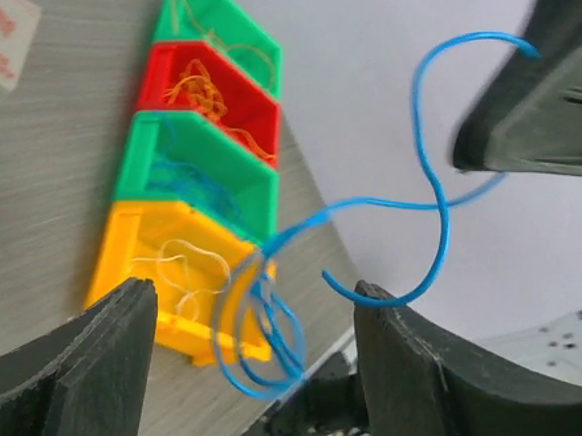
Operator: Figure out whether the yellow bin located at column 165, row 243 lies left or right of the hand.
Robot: Left.
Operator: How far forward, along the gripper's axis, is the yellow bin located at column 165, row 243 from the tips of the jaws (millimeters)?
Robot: 250 mm.
